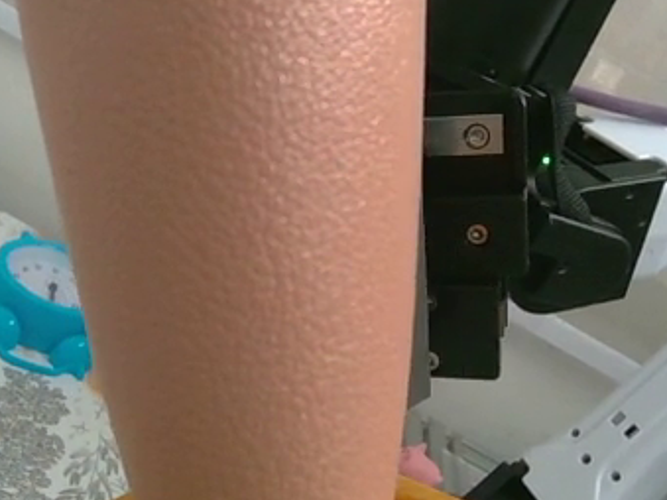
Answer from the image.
- Looking at this photo, is pixel (12, 170) or pixel (597, 221) farther from where the picture was taken?
= pixel (12, 170)
- Looking at this photo, is pixel (620, 186) or pixel (10, 231) farther from where the picture was taken?
= pixel (10, 231)
- Looking at this photo, is pixel (498, 280) or pixel (461, 432) farther from where the picture was taken?
= pixel (461, 432)
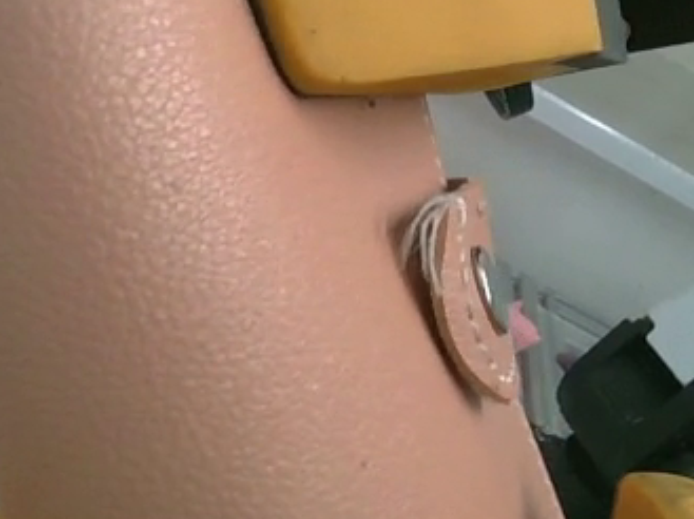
- Looking at this photo, is pixel (368, 342) or pixel (635, 178) farther from where the picture was taken?
= pixel (635, 178)
- Looking at this photo, is pixel (526, 313) or pixel (433, 283) farther from where the picture was taken?
= pixel (526, 313)
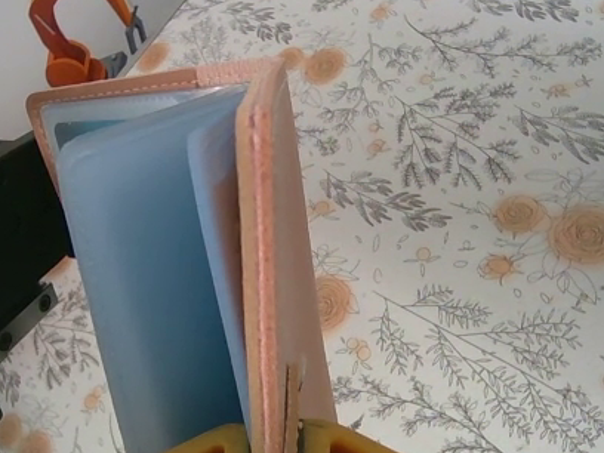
- Looking at this photo, is pixel (245, 330) or pixel (589, 282) farther from where the picture was taken?
= pixel (589, 282)
- Looking at this photo, is pixel (455, 89) or pixel (542, 233) farther from where the picture was taken?
= pixel (455, 89)
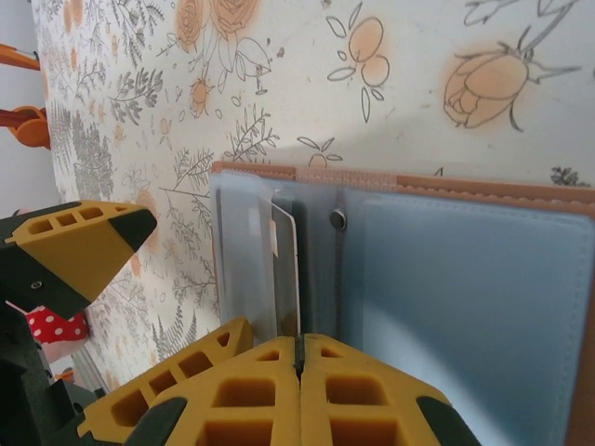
- Looking at this photo, is pixel (490, 416) or pixel (51, 111) farther from where the picture was taken?
= pixel (51, 111)
- Looking at this photo, is pixel (543, 72) or pixel (268, 214) farther from where the picture was taken?
= pixel (268, 214)
